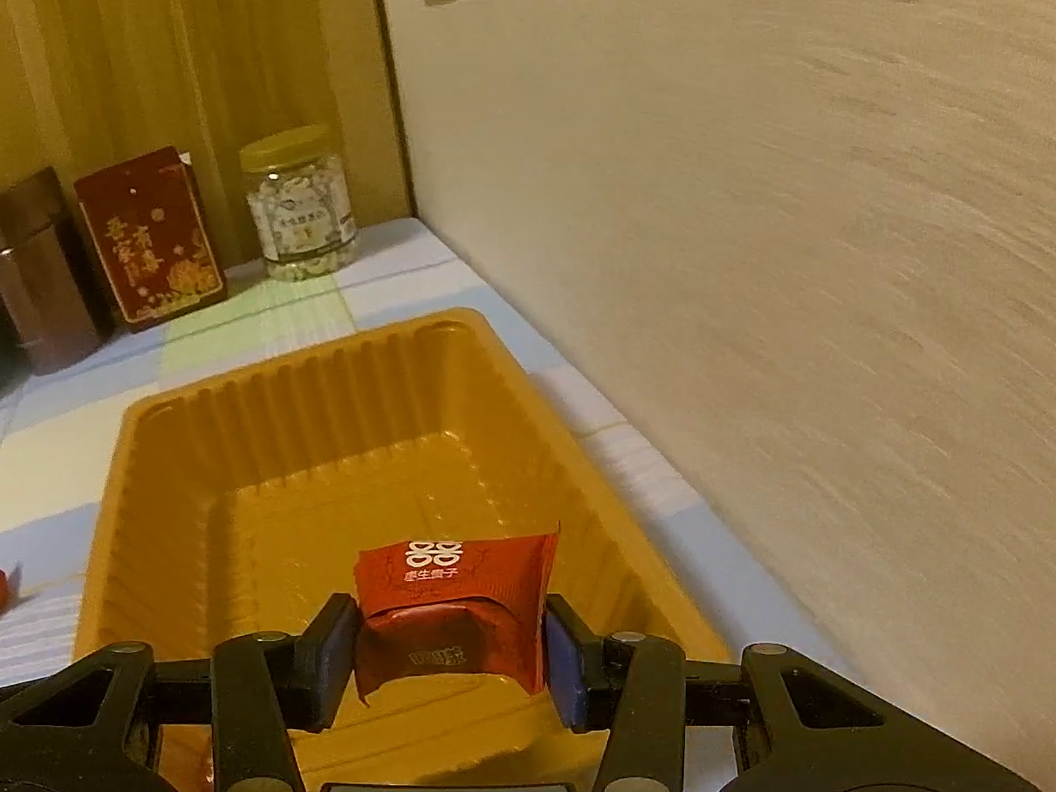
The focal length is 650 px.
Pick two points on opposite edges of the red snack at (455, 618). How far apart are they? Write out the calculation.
Actual size: about 2.9 cm
Opposite edges: (454, 541), (457, 672)
Size in the image = sqrt((457 - 454)^2 + (672 - 541)^2) = 131 px
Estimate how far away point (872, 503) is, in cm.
19.7
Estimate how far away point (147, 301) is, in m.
0.57
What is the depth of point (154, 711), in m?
0.08
